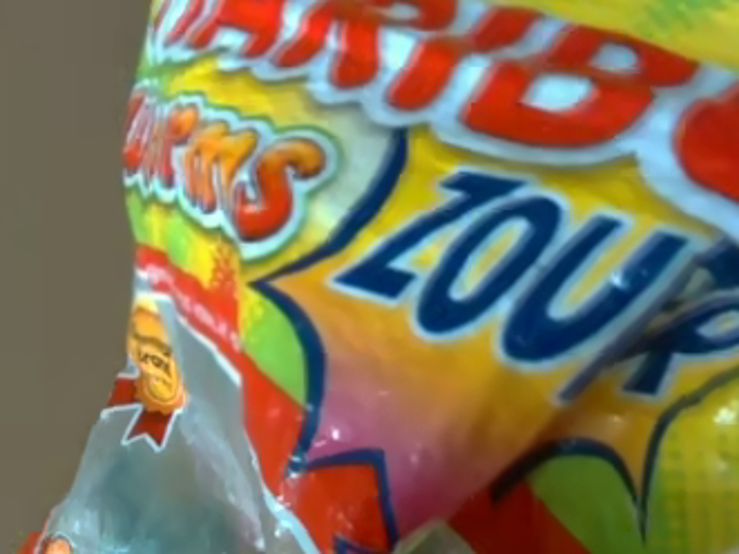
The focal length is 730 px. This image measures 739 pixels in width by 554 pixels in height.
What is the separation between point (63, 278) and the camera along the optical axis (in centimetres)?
34.5

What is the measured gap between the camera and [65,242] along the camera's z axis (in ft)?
1.08

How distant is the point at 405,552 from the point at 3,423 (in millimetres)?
400

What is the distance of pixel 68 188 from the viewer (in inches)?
12.18

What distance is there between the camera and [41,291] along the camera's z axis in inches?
13.51

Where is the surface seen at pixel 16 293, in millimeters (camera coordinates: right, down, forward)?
(-170, 8, 337)

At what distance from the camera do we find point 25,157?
289 millimetres

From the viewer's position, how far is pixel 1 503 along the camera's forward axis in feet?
1.50

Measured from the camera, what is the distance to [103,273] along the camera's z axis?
1.165 feet

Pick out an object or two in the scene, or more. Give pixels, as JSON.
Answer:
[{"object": "bag", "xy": [552, 260]}]

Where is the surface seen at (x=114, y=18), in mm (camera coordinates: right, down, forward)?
(-94, -95, 267)

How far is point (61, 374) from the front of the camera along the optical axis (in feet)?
1.29
